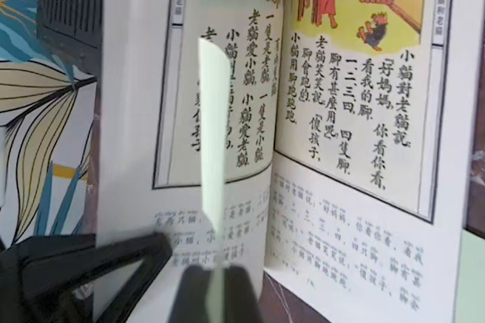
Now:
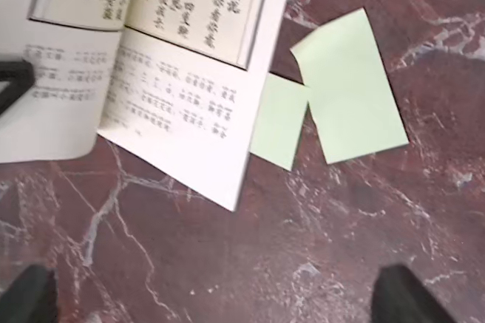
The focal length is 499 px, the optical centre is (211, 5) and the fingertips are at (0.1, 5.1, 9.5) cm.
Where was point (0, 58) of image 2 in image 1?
[132, 235]
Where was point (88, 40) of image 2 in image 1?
[225, 194]
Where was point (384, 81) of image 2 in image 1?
out of view
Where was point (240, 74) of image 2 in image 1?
[424, 227]
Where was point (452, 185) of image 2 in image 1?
out of view
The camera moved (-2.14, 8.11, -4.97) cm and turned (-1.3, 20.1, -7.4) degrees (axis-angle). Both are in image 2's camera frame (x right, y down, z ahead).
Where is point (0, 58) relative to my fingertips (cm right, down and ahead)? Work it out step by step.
Match in image 1: (132, 235)
Lens distortion: small
With the camera's turn undone = (132, 235) rotated by (1.3, -20.1, 7.4) degrees = (-99, 227)
Shift in y = 227 - 58 = 169 px
Pixels from centre = 227 - 5 = 222 px
Depth = (focal length × move down - pixels from centre × move ahead) / shift = (499 × 8.11 - 222 × (-4.97)) / 169 = (4046.89 - (-1103.34)) / 169 = 5150.23 / 169 = 30.5 cm
Right of the camera = (x - centre x) × depth / focal length = (0 - 211) × 30.5 / 499 = -12.9 cm
Down from the camera = (y - centre y) × depth / focal length = (58 - 5) × 30.5 / 499 = 3.2 cm
Offset = (right, down, depth) - fingertips = (-12.9, 3.2, 30.5) - (0.1, 5.1, 9.5) = (-13.0, -1.9, 21.0) cm
Between the fingers? no
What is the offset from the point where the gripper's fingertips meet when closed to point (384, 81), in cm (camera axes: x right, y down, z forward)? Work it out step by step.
Match in image 1: out of view, so can't triangulate
Depth by eye ≈ 29.1 cm
Right of the camera ≈ 10.1 cm
Down from the camera ≈ 4.2 cm
Offset = (right, down, depth) - fingertips = (10.1, 4.2, 29.1) - (0.1, 5.1, 9.5) = (10.0, -0.9, 19.6) cm
Between the fingers? no
